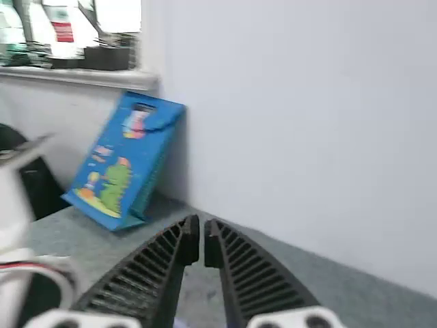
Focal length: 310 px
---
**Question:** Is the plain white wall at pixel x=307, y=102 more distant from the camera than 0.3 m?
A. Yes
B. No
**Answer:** A.

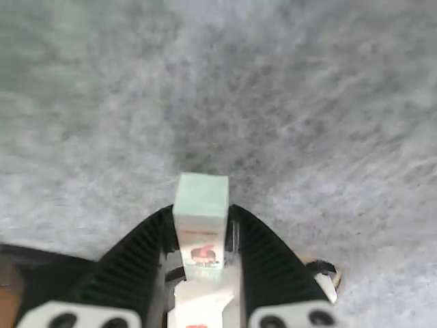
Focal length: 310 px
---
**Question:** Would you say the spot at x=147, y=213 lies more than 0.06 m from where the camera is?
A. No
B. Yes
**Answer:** B.

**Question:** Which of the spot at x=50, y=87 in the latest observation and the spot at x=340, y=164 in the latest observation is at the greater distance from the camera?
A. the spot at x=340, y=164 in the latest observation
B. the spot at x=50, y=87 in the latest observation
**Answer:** A.

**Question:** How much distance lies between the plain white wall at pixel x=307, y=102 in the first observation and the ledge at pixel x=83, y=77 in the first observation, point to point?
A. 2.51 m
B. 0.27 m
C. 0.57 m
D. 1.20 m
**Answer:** C.

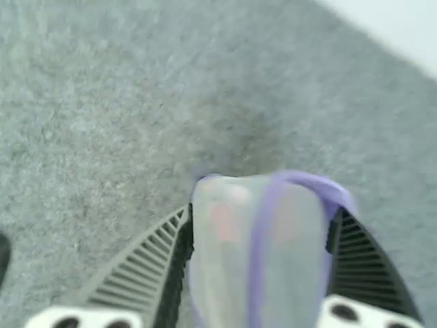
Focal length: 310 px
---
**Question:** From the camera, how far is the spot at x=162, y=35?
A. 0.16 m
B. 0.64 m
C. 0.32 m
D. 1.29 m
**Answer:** C.

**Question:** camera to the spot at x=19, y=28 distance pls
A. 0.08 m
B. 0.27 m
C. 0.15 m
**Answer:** B.

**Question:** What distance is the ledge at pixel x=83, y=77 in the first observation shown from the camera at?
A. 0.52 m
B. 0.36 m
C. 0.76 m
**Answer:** C.

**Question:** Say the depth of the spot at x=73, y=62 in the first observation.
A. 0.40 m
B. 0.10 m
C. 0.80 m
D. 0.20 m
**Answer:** C.

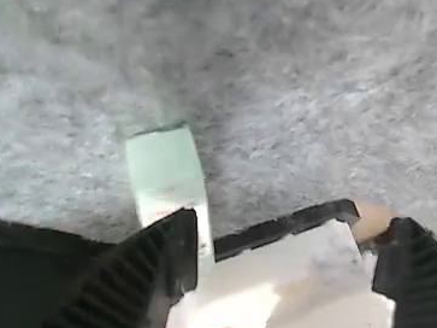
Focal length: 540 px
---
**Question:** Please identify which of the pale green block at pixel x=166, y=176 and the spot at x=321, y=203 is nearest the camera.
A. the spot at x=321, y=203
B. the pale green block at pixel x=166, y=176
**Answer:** B.

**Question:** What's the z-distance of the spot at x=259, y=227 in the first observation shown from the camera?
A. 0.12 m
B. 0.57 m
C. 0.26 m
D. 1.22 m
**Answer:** B.

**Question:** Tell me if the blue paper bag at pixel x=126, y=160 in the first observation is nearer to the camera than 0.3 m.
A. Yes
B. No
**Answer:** B.

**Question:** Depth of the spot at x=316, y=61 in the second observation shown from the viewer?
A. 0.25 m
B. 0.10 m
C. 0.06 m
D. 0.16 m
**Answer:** B.

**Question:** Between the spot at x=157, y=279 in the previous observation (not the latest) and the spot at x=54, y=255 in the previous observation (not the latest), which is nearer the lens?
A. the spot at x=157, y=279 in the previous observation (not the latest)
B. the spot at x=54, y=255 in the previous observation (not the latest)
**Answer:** A.

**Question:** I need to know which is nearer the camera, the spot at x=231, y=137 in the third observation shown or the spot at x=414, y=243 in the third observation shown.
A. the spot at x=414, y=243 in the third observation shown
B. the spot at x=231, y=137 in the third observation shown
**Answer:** B.

